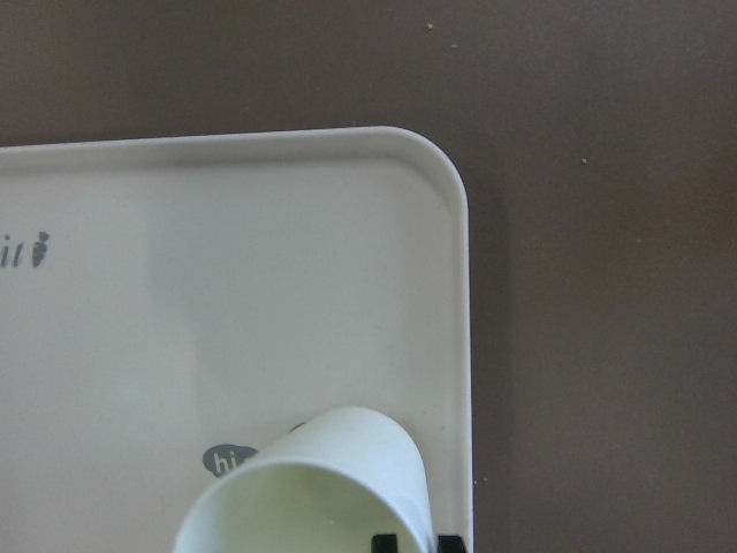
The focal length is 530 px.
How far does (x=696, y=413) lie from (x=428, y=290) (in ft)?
0.376

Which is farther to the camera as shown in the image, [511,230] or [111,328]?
[111,328]

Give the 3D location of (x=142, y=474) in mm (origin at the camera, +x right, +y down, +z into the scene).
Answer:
(-104, 91, 244)

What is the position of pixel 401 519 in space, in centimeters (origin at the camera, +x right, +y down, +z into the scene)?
(0.9, 7.2, 15.6)

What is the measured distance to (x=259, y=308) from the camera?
233 mm

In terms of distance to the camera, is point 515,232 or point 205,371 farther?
point 205,371

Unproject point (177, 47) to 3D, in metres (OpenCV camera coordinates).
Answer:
(-0.085, -0.100, 0.235)

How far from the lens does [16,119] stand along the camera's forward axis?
0.814 ft

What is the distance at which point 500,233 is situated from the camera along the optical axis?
21.7 centimetres

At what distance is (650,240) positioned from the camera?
8.21 inches

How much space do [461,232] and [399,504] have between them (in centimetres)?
10.5

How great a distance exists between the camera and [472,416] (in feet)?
0.727

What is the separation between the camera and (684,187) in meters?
0.206

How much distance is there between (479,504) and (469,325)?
75 mm

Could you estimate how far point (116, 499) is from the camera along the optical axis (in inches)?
9.68

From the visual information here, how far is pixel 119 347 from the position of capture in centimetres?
24.3

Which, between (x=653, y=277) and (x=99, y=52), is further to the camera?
(x=99, y=52)

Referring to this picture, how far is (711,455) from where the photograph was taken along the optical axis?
0.683ft

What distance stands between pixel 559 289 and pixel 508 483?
83 millimetres

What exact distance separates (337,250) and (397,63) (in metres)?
0.081

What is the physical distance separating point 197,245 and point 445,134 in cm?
11.8
